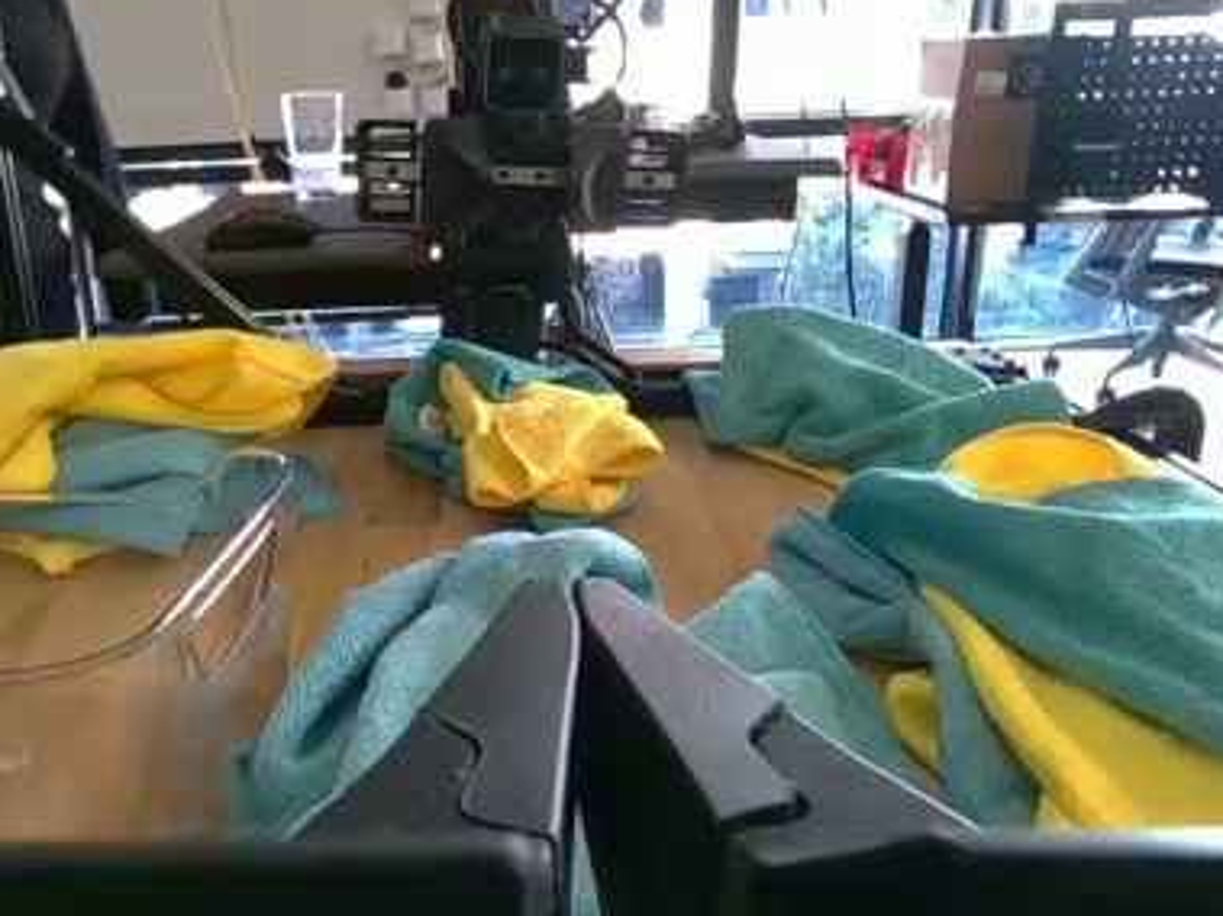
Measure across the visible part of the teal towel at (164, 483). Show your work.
Physical size ≈ 6.6 cm
Edge pixels: (155, 551), (172, 430)
Apparent size = sqrt((172 - 155)^2 + (551 - 430)^2) = 122 px
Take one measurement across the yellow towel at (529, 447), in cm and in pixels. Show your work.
Physical size ≈ 11.1 cm
Edge pixels: (458, 434), (651, 469)
Apparent size = sqrt((651 - 458)^2 + (469 - 434)^2) = 196 px
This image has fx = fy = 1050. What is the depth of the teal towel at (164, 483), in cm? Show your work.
Depth = focal length * physical size / apparent size = 1050 * 6.6 / 122 = 56.8 cm
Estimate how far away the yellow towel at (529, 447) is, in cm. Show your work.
Depth = focal length * physical size / apparent size = 1050 * 11.1 / 196 = 59.5 cm
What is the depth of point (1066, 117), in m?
2.24
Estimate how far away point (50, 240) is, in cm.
76.6
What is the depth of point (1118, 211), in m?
2.32
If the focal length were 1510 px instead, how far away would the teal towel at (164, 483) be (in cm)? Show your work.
Depth = focal length * physical size / apparent size = 1510 * 6.6 / 122 = 81.7 cm
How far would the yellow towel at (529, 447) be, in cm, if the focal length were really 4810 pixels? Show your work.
Depth = focal length * physical size / apparent size = 4810 * 11.1 / 196 = 272.4 cm
